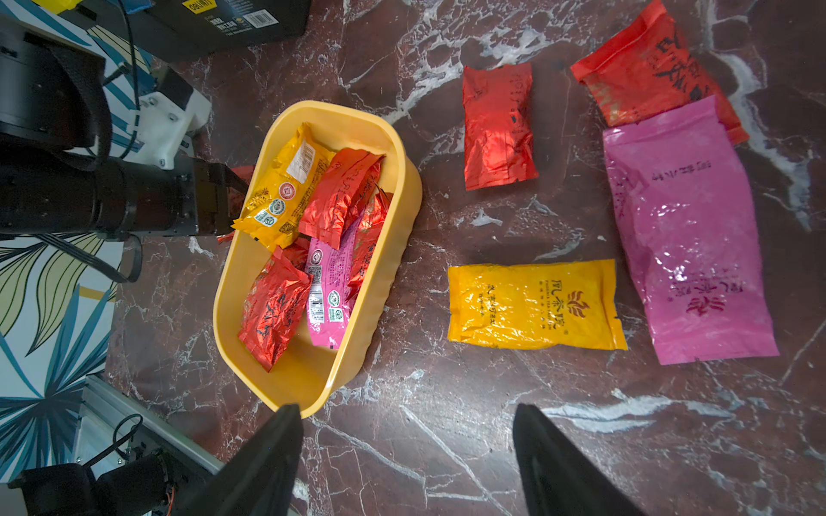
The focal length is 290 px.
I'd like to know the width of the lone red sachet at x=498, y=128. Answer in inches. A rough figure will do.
2 in

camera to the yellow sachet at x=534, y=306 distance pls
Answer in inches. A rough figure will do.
8 in

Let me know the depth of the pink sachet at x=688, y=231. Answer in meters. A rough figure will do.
0.16 m

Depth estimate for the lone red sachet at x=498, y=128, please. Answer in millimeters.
218 mm

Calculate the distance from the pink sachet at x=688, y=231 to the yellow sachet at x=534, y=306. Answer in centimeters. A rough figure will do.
9 cm

